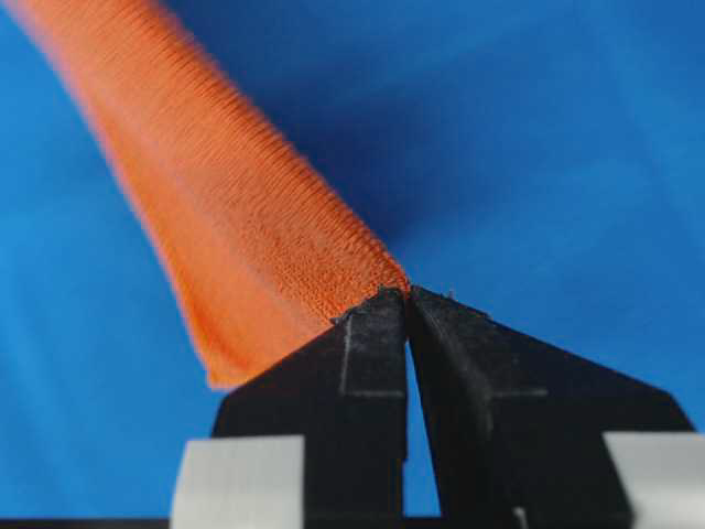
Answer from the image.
[request] Find the depth of the spot at x=58, y=196. (Unit: centimetres) Just the number.
[reply] 27.7
[request] For this image, determine the depth of the spot at x=442, y=240. (Unit: centimetres) Just the number.
[reply] 27.2
[request] Estimate how far from the lens the spot at x=82, y=365 is. (Unit: centimetres) Just the number.
[reply] 27.4
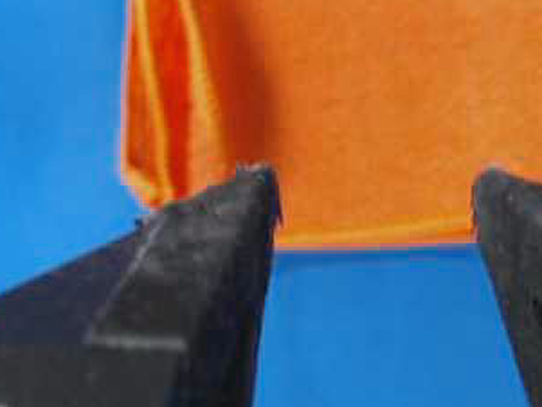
[request] Find the depth of the spot at x=474, y=40. (Unit: centimetres) Just the number.
[reply] 33.5
[request] For this image, determine the depth of the spot at x=458, y=299. (Unit: centimetres) Just the number.
[reply] 32.9
[request] Estimate how far from the lens the spot at x=76, y=92 is. (Unit: centimetres) Just the number.
[reply] 35.6
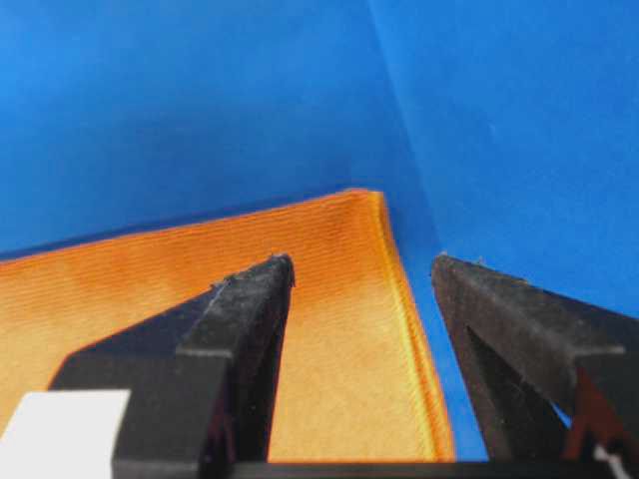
[request] Find the depth of the spot at x=532, y=101. (Unit: centimetres) Just the number.
[reply] 31.3
[request] For this image, determine the depth of the spot at x=419, y=96. (Unit: centimetres) Just the number.
[reply] 30.6
[request] Estimate how far from the lens the spot at x=279, y=159 is. (Unit: centimetres) Just the number.
[reply] 28.9
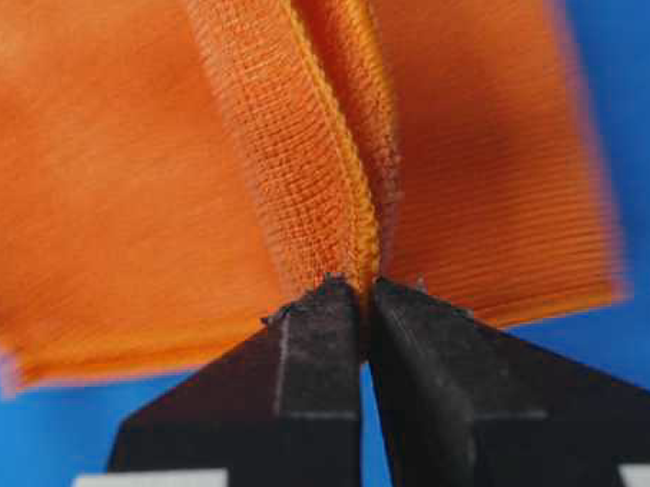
[request] Find the depth of the spot at x=553, y=202. (Unit: centimetres) Just the number.
[reply] 23.2
[request] For this image, determine the depth of the spot at x=143, y=175. (Unit: centimetres) Just the number.
[reply] 23.7
[request] Estimate how far from the lens the spot at x=626, y=245 is. (Unit: centimetres) Just the number.
[reply] 24.5
